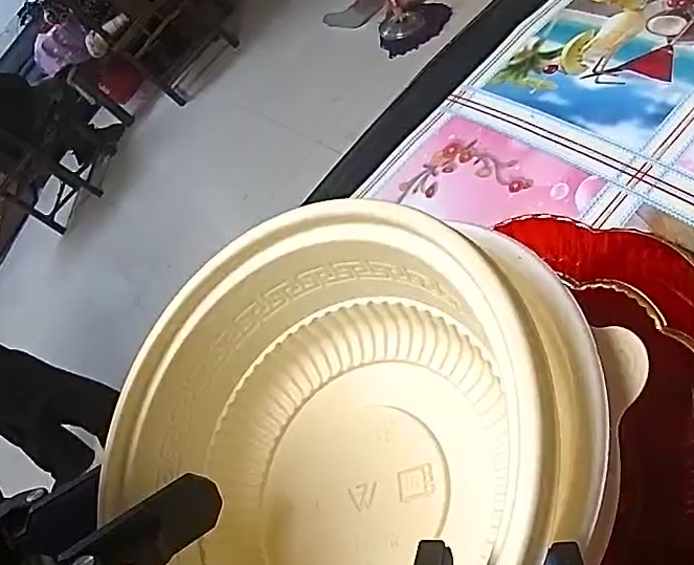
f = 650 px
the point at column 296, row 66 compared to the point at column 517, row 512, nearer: the point at column 517, row 512
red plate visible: yes
